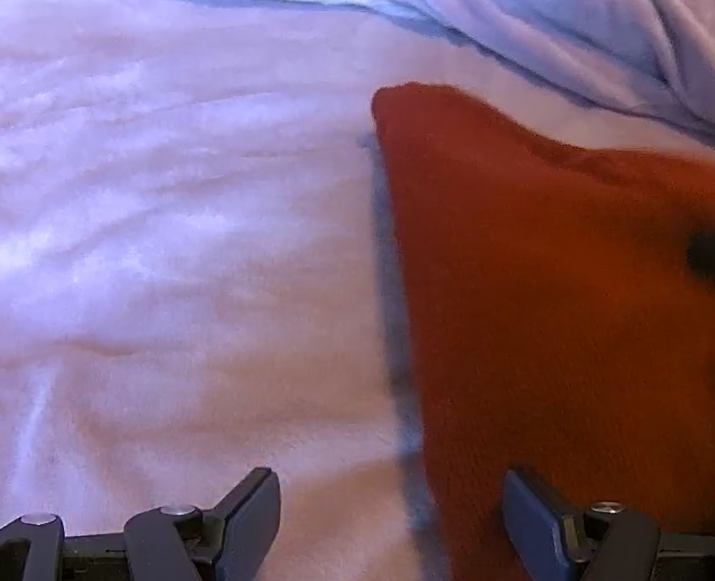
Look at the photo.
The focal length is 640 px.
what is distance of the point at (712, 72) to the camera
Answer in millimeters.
approximately 443 mm
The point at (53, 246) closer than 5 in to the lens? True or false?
false
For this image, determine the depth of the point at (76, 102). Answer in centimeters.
approximately 33.7 cm
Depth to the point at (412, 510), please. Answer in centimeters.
approximately 19.8 cm
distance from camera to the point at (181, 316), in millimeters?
approximately 243 mm
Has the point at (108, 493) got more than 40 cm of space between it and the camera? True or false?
false
